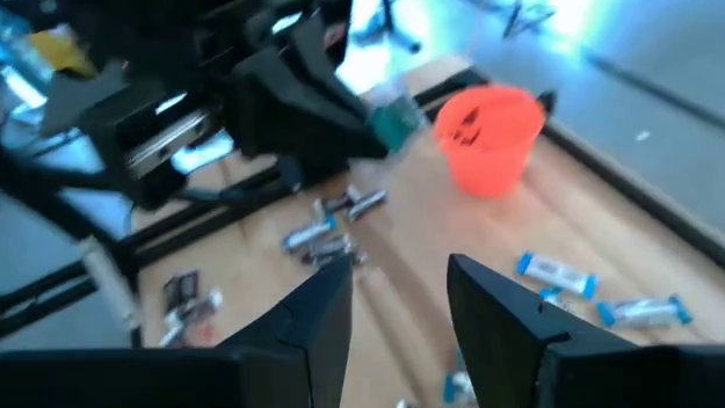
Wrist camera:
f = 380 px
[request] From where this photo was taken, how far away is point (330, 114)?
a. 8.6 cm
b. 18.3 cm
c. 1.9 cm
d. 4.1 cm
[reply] b
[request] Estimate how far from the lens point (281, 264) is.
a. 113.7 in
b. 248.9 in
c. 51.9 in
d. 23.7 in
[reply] d
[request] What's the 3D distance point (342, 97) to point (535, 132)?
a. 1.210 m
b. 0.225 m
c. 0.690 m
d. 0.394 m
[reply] d
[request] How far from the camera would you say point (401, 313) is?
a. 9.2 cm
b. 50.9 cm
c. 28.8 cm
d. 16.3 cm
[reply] b
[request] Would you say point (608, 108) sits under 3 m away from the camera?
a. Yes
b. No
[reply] a
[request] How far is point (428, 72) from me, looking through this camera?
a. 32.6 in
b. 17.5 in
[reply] a
